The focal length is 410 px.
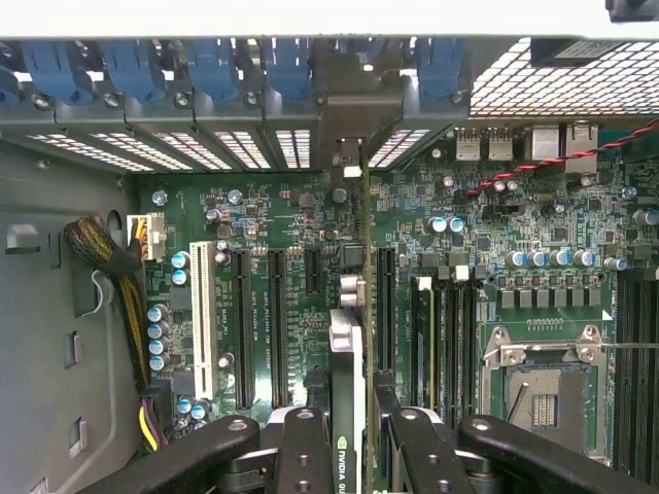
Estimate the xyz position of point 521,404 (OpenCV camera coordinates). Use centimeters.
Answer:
(11.4, 9.1, 23.8)

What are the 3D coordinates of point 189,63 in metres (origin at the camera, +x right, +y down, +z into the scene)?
(-0.036, -0.049, 0.104)

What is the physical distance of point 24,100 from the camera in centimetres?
11.5

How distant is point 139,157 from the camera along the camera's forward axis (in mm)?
175

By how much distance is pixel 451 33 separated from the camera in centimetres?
8.1

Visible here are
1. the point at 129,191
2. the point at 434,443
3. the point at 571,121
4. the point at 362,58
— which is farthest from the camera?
the point at 129,191

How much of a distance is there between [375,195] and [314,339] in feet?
0.292

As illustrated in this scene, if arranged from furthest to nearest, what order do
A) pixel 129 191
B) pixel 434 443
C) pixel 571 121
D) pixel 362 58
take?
1. pixel 129 191
2. pixel 571 121
3. pixel 362 58
4. pixel 434 443

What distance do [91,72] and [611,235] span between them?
268 millimetres

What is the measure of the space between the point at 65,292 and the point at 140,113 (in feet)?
0.305

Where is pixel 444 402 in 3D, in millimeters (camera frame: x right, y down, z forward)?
(68, 88, 236)

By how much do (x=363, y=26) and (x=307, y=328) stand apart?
177mm

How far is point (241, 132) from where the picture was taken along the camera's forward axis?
0.441 ft

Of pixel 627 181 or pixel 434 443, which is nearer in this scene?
pixel 434 443

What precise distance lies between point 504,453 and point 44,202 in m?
0.173

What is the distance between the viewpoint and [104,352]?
19.6cm

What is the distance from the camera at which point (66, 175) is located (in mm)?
167

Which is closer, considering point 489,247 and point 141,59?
point 141,59

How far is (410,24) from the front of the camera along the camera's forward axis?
8.0cm

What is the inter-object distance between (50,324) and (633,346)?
0.304 metres

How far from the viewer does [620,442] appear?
243 millimetres

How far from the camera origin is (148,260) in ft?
0.742
